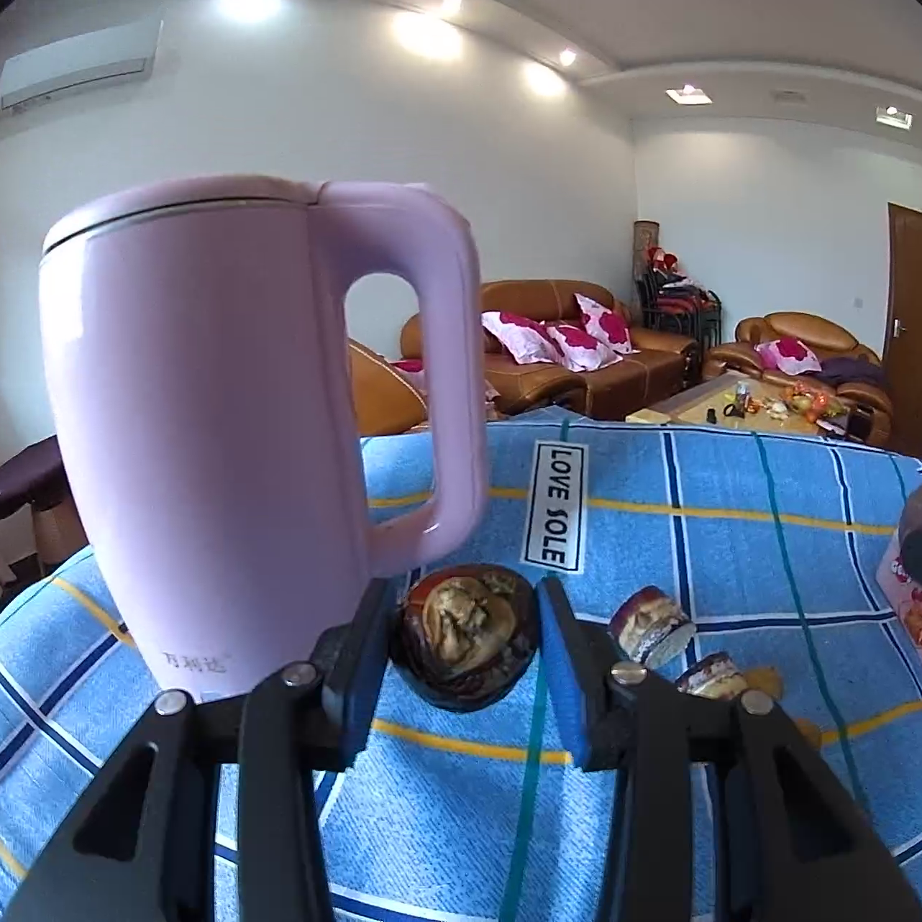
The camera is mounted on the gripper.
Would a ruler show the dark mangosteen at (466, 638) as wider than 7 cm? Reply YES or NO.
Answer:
NO
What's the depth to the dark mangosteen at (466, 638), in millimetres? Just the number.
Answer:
97
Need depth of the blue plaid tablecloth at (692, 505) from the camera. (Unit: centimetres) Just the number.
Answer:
25.3
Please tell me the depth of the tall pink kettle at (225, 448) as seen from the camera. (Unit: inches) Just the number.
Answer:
4.8
